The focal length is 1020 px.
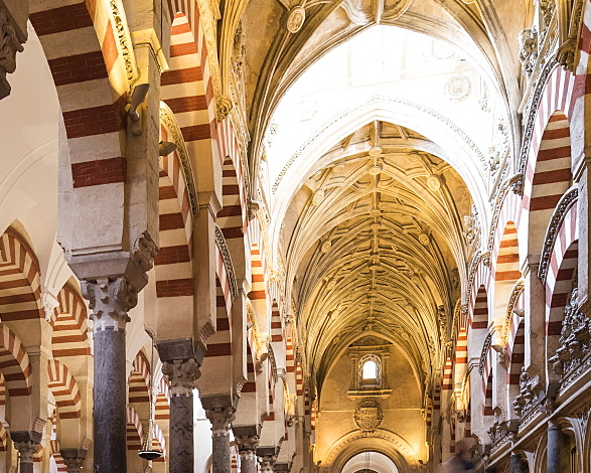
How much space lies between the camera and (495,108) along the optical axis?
18.2 metres

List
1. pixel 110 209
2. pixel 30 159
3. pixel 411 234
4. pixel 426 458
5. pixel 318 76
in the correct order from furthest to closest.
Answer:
1. pixel 426 458
2. pixel 411 234
3. pixel 318 76
4. pixel 30 159
5. pixel 110 209

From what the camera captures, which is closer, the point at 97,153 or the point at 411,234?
the point at 97,153

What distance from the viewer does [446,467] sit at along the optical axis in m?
10.9

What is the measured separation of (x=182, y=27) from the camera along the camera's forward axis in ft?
34.2

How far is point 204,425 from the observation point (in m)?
31.7

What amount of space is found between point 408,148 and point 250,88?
7.09 metres

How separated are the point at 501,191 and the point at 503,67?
2.24 meters

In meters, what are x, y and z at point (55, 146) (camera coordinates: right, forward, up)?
(-3.35, 14.17, 1.26)

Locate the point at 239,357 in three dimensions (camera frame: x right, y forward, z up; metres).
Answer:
(-0.75, 13.64, -1.62)

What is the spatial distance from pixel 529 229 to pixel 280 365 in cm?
960

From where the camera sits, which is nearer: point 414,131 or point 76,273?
point 76,273

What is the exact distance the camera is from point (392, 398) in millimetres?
37130

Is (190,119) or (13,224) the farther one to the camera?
(13,224)

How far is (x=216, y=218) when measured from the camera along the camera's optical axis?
41.9ft

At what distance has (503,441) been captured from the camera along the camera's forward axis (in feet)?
57.0

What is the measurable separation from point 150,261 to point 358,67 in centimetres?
1239

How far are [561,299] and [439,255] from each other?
14.1 m

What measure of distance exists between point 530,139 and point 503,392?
5.01 metres

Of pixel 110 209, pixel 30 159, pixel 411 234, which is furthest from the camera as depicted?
pixel 411 234

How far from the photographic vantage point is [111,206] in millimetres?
7882

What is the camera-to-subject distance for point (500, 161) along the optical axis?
17.1 metres

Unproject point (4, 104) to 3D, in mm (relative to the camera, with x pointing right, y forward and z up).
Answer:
(-3749, 13046, 1706)
